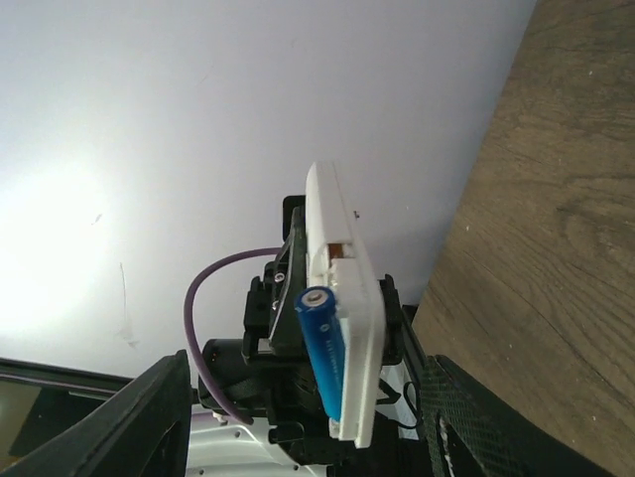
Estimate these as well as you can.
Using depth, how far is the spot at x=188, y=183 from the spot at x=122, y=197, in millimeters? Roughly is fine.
112 mm.

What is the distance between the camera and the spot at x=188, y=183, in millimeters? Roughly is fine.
625 mm.

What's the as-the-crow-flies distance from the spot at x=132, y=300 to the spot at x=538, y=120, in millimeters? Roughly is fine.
698 mm.

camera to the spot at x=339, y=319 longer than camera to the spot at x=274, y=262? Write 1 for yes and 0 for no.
0

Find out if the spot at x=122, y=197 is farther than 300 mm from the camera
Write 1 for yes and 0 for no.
1

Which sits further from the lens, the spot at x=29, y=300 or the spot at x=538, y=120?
The spot at x=29, y=300.

